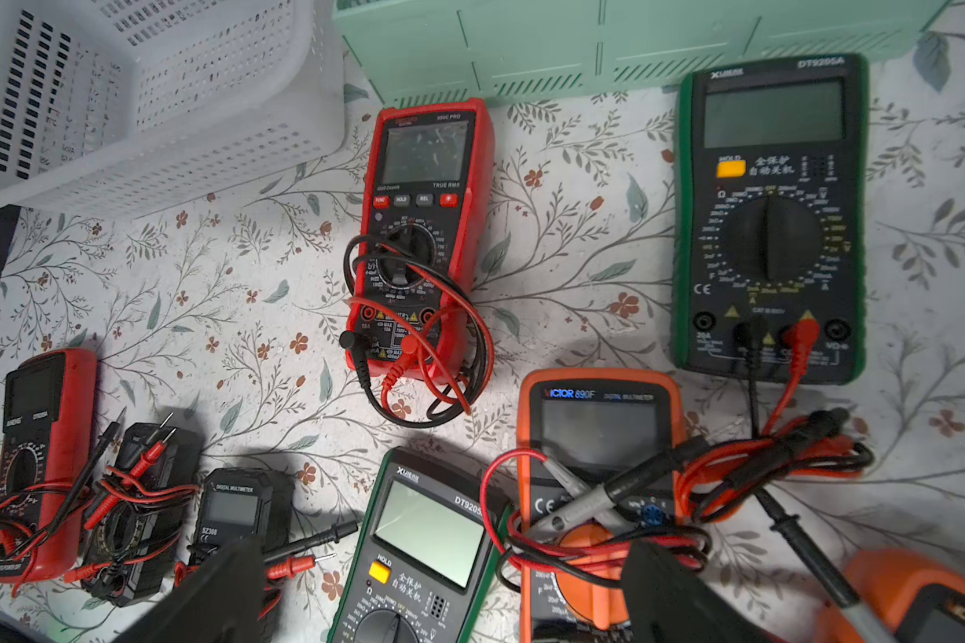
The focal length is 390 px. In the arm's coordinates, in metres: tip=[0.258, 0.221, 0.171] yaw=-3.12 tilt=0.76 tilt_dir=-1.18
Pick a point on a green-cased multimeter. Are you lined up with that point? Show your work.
Green-cased multimeter: pixel (770, 119)
Spot straight below the gripper: (524, 496)
Gap right in the picture: about 0.145 m
Gap up in the picture: about 0.196 m
Picture right, in the arm's axes = (cos(yaw), sin(yaw)) = (cos(-3.12), sin(-3.12)) = (-1.000, -0.022)
Picture up, in the arm's axes = (-sin(yaw), cos(yaw)) = (0.022, -1.000)
Move = gap right * picture right + gap up * picture up = 0.145 * (-1.000, -0.022) + 0.196 * (0.022, -1.000) = (-0.141, -0.199) m
New position = tip + move = (0.258, 0.221) + (-0.141, -0.199) = (0.117, 0.022) m
Length of the move = sqrt((-0.141)^2 + (-0.199)^2) = 0.244 m
Lined up (within 0.02 m)? 0.244 >= 0.02, so no
